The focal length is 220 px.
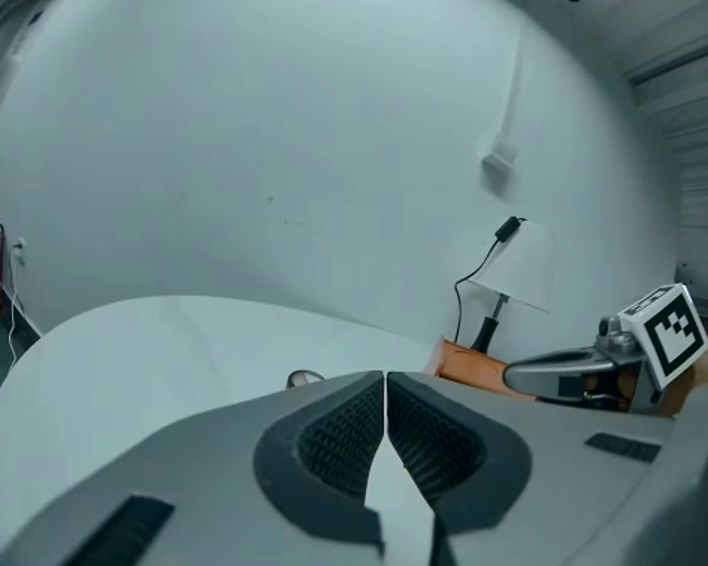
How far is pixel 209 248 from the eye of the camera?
0.523 meters

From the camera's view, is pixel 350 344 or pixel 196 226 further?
pixel 196 226

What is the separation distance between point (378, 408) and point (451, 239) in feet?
1.771

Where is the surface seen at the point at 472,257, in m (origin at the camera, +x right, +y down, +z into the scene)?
(0.325, -0.067, 0.563)

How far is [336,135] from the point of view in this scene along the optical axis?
0.490 m

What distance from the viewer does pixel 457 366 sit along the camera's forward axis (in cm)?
30.2

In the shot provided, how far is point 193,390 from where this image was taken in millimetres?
196

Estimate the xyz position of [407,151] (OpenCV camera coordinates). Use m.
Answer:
(0.129, -0.334, 0.504)

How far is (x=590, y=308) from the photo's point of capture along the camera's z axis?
0.632 meters

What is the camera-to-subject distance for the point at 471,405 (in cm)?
7.2

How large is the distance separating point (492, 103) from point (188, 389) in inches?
35.93

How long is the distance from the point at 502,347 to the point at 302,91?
0.945m

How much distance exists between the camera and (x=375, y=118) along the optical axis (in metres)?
0.485

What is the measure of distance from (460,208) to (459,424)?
0.589 meters

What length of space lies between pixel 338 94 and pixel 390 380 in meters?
0.643

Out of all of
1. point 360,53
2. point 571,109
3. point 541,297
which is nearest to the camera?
point 541,297

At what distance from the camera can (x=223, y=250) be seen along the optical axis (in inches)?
20.70

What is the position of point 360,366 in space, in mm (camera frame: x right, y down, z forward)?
(9, 139, 365)

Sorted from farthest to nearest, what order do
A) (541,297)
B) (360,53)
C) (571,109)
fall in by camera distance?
(571,109), (360,53), (541,297)

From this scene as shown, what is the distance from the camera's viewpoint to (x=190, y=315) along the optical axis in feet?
1.034

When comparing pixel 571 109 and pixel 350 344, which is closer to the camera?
pixel 350 344

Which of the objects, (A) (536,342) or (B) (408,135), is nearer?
(B) (408,135)

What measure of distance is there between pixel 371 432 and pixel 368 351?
0.338m
